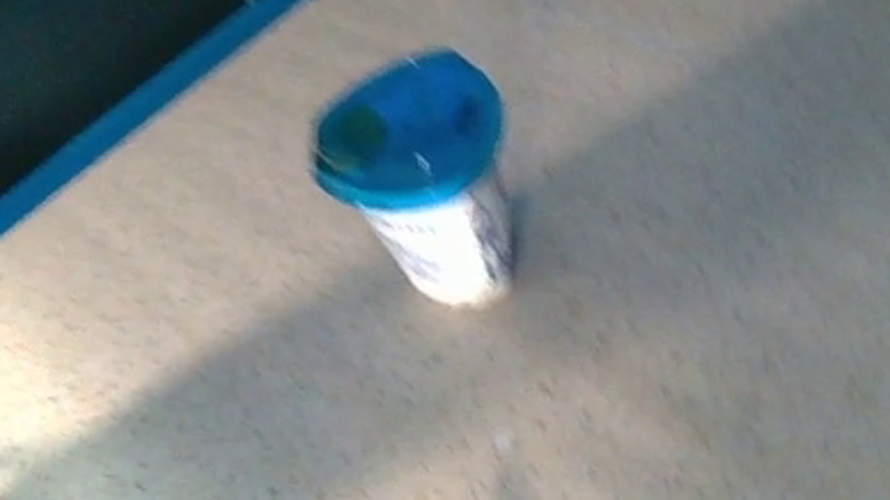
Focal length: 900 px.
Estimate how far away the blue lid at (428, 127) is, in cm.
42.9
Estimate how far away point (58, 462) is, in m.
0.506
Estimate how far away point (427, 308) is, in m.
0.489
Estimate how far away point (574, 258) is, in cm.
47.8
